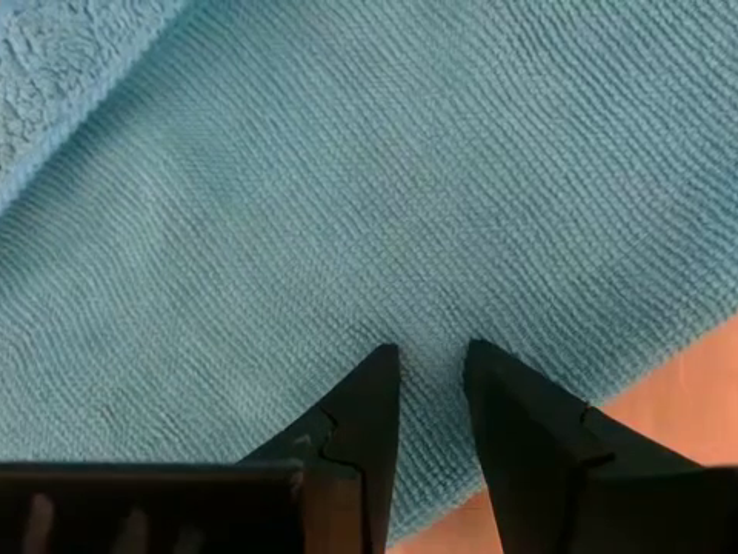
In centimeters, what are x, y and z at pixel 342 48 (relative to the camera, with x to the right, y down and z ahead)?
(-0.6, -4.9, 10.7)

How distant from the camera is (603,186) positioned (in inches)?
3.81

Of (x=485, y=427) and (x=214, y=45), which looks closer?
(x=485, y=427)

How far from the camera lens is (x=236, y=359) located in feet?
0.357

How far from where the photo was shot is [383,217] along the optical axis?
0.105 meters

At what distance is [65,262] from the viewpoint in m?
0.116

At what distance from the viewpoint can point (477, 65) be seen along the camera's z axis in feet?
0.334

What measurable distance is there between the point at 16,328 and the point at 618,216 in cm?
13.5

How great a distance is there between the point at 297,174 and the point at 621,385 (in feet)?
0.259

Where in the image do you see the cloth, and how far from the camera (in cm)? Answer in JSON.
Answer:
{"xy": [429, 362], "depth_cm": 10.3}

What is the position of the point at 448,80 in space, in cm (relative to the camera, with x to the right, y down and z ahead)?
(1.6, -4.1, 10.3)

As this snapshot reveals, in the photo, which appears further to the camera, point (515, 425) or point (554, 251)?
point (554, 251)

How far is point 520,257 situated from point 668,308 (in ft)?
0.098

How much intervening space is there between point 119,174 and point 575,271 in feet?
0.332

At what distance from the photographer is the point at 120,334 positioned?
11.3cm

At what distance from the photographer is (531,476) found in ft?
0.223

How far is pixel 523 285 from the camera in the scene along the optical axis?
0.325ft
